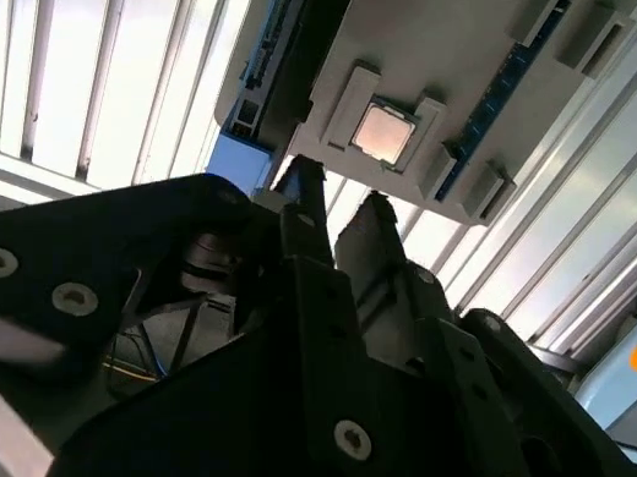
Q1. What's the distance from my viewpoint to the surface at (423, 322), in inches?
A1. 4.1 inches

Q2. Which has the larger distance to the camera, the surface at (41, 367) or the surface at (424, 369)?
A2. The surface at (424, 369)

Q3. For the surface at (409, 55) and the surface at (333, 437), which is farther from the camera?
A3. The surface at (409, 55)

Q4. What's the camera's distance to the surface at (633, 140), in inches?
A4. 13.3 inches

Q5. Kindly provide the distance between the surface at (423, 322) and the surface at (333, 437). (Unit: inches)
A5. 1.8 inches

